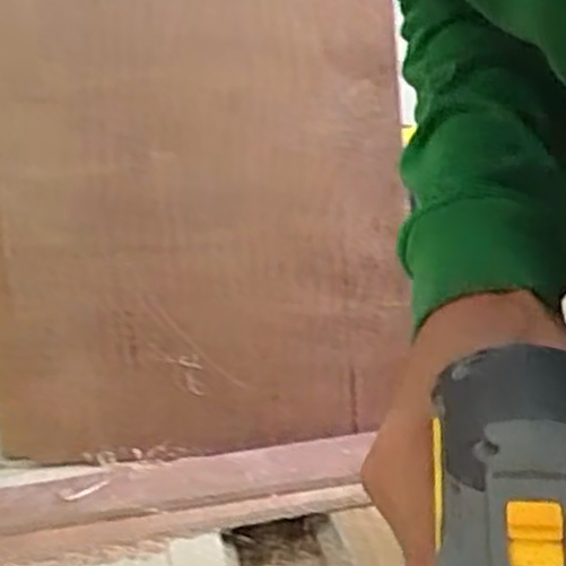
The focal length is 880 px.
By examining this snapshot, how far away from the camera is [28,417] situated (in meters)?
0.928

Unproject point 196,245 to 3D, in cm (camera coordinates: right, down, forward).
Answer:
(-8.7, -3.7, 87.4)

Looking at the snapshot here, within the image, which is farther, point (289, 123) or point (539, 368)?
point (289, 123)

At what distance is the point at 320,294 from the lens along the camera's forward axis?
0.879 meters

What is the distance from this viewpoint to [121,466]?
0.893 metres

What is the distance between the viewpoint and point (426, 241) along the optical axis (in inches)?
14.42

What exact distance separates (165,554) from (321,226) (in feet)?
1.109

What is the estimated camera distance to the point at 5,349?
2.982 feet

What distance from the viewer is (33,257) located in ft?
2.907

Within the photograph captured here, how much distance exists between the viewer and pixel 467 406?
249mm

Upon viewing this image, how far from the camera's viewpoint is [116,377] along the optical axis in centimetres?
90.3

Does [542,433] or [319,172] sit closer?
[542,433]

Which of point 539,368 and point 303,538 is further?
point 303,538

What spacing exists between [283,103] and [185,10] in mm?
130

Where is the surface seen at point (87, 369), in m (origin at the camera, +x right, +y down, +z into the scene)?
(-0.202, 0.089, 0.907)

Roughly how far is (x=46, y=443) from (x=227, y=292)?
25.1 cm

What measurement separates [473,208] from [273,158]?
0.517 meters

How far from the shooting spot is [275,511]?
0.812 meters

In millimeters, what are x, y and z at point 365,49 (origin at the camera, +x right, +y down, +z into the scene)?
(78, -222, 826)

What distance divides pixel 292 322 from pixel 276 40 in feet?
0.913

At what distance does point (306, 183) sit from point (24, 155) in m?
0.281
